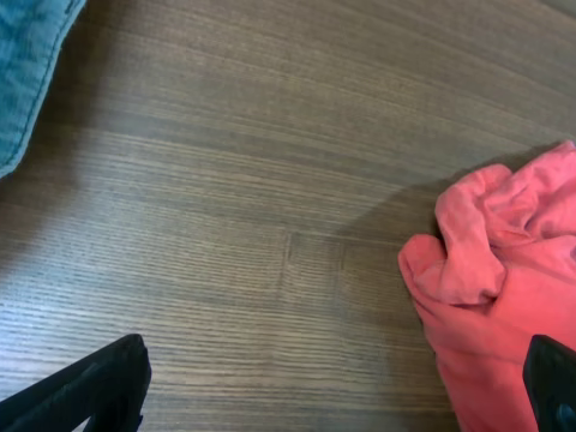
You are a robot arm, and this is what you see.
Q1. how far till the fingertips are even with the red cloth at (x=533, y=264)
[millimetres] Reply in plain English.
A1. In the pointing direction, the distance still to close between the jaws and the red cloth at (x=533, y=264) is 129 millimetres.

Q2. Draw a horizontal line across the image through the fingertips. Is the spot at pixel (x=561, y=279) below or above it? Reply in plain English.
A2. In the image, the spot at pixel (x=561, y=279) is above the fingertips.

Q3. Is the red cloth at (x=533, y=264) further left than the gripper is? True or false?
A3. false

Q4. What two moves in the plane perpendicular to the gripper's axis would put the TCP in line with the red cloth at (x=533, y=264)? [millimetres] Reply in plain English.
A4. The alignment correction needed for the red cloth at (x=533, y=264) in the end effector's frame is 118 millimetres to the right and 58 millimetres down.

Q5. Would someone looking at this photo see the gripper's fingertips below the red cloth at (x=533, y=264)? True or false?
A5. True.

